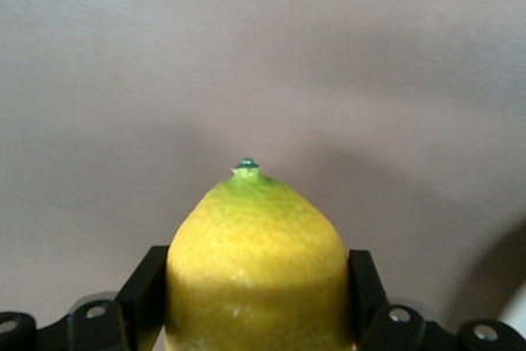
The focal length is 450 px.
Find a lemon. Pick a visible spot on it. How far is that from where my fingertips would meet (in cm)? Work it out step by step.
Where the fingertips would meet: at (259, 282), depth ≈ 16.4 cm
Lemon: at (257, 274), depth ≈ 12.2 cm
Forward = object depth - fingertip depth = 12.2 - 16.4 = -4.2 cm
Right of the fingertips ≈ 0.2 cm
Down from the fingertips ≈ -1.8 cm
Distance = sqrt(forward^2 + right^2 + down^2) = sqrt((-4.2)^2 + 0.2^2 + (-1.8)^2) = 4.6 cm
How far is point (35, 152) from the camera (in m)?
0.223
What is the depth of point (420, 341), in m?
0.105
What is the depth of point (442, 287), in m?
0.230
